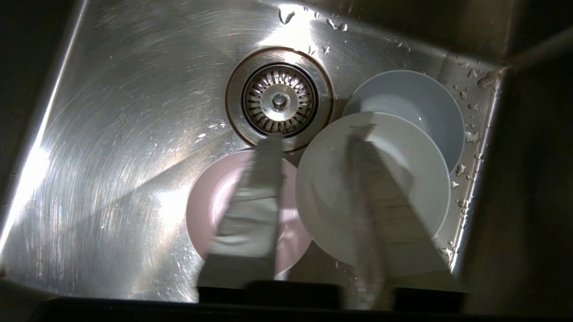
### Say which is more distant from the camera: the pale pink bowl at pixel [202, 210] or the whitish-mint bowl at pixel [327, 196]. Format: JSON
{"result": "pale pink bowl"}

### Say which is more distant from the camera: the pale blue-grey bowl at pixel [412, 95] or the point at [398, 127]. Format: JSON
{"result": "pale blue-grey bowl at pixel [412, 95]"}

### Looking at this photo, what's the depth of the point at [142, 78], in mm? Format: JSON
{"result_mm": 295}

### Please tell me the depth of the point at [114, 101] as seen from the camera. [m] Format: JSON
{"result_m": 0.294}

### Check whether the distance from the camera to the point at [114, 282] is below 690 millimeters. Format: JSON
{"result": true}

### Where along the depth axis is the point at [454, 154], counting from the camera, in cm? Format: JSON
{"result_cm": 28.5}

